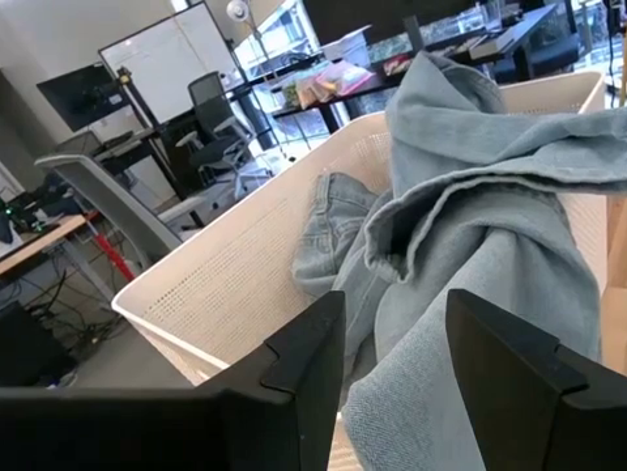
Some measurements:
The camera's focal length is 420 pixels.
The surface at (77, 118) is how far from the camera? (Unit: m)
2.49
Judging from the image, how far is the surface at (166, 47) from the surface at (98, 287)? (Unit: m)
2.10
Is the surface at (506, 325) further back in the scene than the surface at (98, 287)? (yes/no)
No.
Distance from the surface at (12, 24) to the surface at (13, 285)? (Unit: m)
2.30
